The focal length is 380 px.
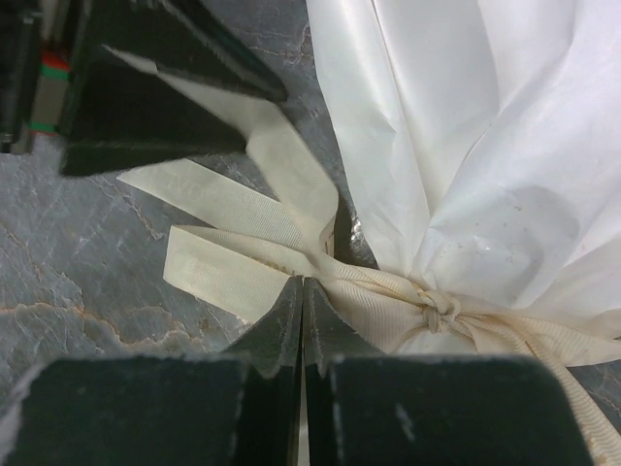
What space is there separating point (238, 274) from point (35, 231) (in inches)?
5.60

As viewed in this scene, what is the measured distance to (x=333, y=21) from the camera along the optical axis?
14.8 centimetres

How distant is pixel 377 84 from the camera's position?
146 mm

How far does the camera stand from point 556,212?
0.427 ft

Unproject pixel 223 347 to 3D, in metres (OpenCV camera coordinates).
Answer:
(-0.042, 0.056, 0.187)

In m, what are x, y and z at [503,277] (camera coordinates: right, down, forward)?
(0.072, 0.016, 0.140)

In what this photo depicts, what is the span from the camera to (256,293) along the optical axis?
176mm

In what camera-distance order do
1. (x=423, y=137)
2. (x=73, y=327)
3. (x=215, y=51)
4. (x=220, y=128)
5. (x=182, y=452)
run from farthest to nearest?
(x=73, y=327), (x=220, y=128), (x=423, y=137), (x=215, y=51), (x=182, y=452)

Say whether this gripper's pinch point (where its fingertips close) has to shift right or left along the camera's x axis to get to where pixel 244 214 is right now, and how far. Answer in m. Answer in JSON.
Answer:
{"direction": "left", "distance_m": 0.030}

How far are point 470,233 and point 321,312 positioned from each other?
72 mm

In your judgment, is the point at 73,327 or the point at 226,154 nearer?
the point at 226,154

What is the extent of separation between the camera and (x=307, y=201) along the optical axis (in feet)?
0.580

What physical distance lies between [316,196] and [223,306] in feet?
0.230

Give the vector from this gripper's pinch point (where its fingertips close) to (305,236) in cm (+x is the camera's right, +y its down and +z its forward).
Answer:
(0.0, -2.0, 2.7)

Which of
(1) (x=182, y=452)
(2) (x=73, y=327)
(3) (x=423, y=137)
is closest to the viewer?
(1) (x=182, y=452)

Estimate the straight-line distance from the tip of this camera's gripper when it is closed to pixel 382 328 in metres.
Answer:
0.035

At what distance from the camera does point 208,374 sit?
33 mm

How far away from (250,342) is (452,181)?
103mm

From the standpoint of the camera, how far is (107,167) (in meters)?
0.151

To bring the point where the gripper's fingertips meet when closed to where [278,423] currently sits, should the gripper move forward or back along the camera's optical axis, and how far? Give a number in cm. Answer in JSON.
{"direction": "back", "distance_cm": 9.6}

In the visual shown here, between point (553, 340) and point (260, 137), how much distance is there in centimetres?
15.1

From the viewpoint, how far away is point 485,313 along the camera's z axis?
0.146 metres

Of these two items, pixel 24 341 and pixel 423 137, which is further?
pixel 24 341

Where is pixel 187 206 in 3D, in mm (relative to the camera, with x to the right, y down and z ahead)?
(-63, -14, 198)

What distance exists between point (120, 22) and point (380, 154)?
98 millimetres

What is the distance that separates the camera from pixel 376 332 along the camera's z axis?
0.151 m
